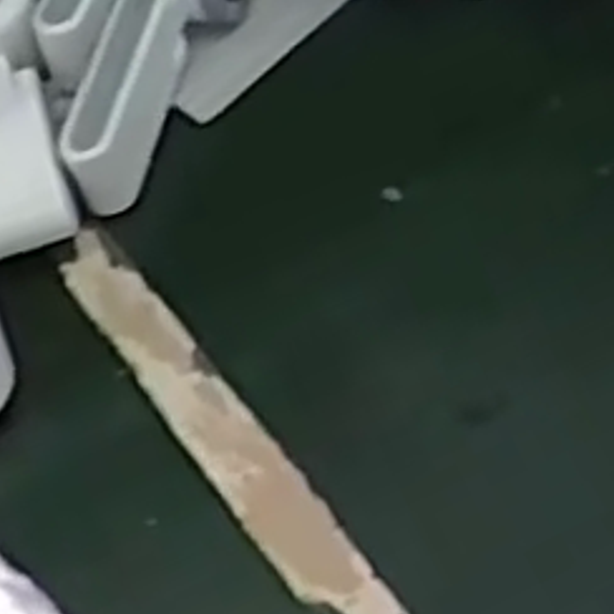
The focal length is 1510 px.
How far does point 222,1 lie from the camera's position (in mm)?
700

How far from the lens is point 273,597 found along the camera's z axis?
544mm

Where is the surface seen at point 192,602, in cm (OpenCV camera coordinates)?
(-4.1, 10.6, 55.0)

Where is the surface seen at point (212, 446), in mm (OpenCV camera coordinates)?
(-36, 53, 582)

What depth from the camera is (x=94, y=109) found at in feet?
2.107

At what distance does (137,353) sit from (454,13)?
0.253 metres

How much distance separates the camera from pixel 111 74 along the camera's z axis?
2.132ft

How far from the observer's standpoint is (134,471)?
22.80 inches

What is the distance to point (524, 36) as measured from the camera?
0.737 meters

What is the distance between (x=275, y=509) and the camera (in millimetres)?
561

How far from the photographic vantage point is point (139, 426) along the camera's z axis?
59.2 centimetres

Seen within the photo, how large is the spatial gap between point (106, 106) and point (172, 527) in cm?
18.7

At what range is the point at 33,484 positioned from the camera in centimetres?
57.8

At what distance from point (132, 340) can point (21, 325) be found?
4.4 centimetres

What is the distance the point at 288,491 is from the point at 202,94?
0.712 ft

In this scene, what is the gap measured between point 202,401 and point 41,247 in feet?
0.318

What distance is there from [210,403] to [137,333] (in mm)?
48

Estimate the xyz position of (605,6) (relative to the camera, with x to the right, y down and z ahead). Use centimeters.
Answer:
(14.2, -14.3, 70.8)

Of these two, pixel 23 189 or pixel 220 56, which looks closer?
pixel 23 189
